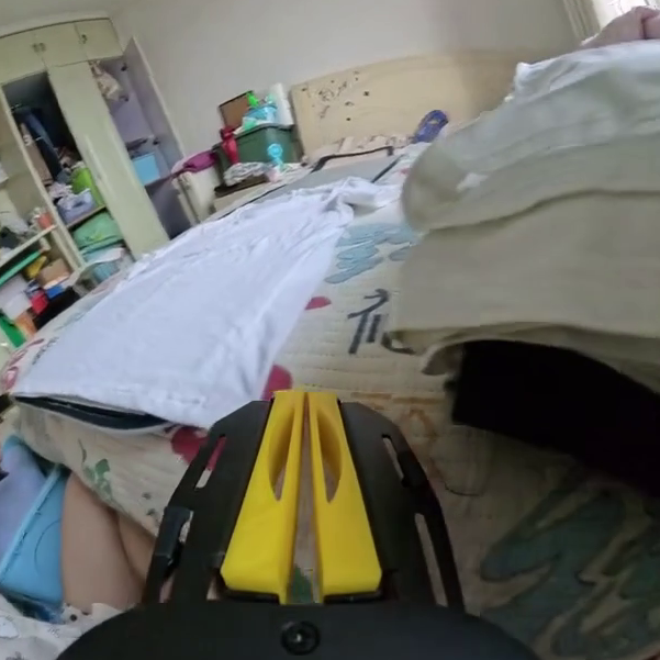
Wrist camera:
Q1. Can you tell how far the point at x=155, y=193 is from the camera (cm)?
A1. The point at x=155, y=193 lies at roughly 364 centimeters from the camera.

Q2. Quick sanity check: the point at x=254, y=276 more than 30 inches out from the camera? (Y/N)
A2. N.

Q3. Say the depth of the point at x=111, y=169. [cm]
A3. The depth of the point at x=111, y=169 is 293 centimeters.

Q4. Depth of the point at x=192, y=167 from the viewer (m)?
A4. The camera sees the point at x=192, y=167 at a depth of 3.06 meters.

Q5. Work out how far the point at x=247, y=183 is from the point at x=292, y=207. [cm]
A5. The point at x=247, y=183 and the point at x=292, y=207 sit about 235 centimeters from each other.

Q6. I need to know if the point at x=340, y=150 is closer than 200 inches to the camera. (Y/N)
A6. Y.

